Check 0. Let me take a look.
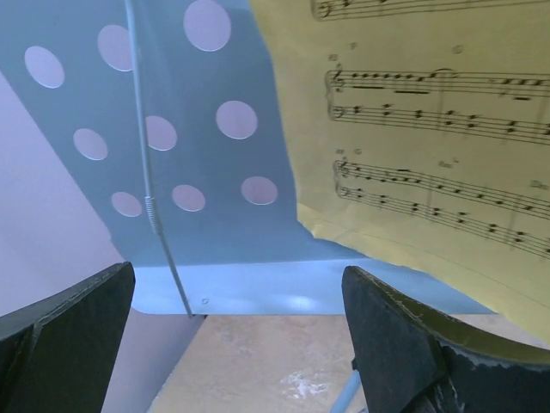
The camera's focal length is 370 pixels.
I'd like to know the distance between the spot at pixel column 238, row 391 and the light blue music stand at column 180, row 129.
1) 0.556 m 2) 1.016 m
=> 1)
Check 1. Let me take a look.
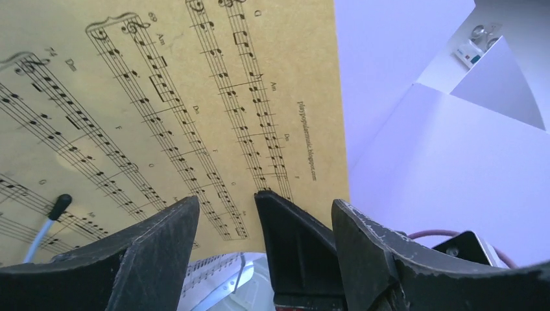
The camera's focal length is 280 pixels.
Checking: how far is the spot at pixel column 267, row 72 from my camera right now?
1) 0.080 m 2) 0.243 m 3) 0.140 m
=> 3)
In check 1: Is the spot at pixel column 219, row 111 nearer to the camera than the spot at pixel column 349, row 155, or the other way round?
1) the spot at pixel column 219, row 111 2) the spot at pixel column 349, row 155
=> 1)
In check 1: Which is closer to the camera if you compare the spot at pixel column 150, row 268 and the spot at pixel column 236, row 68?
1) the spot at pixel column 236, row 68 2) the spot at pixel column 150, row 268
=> 2)
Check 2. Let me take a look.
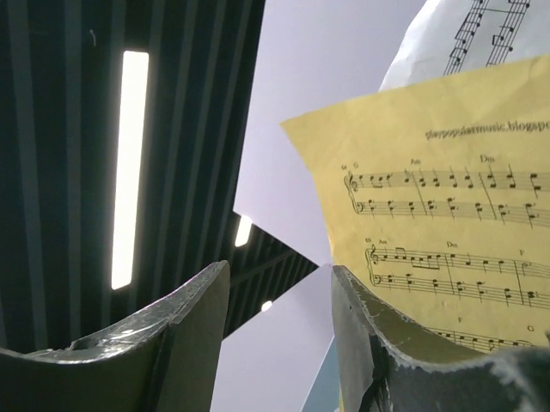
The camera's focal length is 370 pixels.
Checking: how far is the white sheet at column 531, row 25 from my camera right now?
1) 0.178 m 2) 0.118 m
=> 1)
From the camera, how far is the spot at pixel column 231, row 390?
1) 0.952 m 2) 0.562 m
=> 2)
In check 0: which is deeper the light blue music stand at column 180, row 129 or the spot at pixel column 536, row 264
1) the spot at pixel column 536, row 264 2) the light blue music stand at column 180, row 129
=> 2)
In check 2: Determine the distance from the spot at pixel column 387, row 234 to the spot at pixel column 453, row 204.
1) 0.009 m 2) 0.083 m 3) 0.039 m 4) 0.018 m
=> 3)
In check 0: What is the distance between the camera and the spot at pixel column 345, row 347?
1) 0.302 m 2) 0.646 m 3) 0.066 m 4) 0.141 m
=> 2)
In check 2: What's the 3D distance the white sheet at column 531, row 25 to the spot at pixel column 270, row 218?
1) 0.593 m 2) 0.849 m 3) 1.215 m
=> 2)
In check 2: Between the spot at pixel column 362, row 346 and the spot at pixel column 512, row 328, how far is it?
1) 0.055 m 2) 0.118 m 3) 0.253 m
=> 2)
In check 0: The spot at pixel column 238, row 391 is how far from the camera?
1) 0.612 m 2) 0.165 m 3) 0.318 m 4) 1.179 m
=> 1)
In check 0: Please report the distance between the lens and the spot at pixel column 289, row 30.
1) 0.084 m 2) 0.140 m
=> 2)
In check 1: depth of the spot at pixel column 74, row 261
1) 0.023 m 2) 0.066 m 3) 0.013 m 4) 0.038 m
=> 2)
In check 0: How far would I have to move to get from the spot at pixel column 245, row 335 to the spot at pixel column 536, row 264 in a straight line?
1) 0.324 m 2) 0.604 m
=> 2)
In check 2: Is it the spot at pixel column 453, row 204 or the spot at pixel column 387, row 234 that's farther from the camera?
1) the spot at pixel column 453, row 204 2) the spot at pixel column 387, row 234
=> 2)
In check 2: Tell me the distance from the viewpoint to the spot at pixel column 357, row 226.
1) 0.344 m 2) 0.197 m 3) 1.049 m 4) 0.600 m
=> 2)
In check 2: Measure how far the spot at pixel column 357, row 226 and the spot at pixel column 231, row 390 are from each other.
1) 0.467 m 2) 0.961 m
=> 1)
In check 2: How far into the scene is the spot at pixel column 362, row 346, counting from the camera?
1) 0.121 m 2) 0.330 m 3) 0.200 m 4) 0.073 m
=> 4)
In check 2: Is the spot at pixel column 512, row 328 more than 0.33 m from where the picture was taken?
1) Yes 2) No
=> 2)
